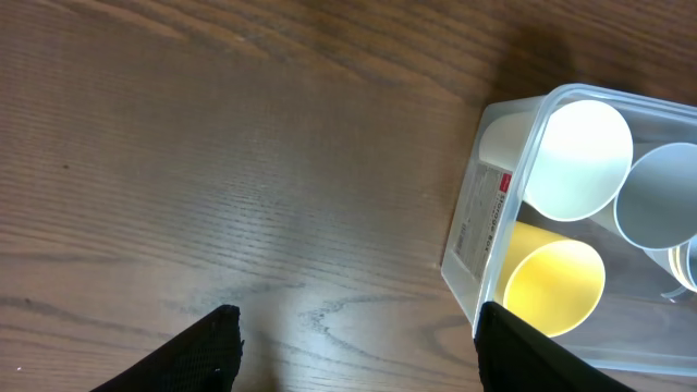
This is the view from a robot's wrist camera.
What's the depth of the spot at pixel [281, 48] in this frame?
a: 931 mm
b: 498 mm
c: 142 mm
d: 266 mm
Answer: d: 266 mm
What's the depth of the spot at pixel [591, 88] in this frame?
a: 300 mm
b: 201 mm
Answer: b: 201 mm
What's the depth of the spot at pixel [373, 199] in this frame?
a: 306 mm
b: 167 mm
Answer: a: 306 mm
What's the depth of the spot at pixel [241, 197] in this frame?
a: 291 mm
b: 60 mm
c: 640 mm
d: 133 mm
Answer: a: 291 mm
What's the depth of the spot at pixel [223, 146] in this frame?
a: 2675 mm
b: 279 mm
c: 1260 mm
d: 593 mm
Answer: b: 279 mm
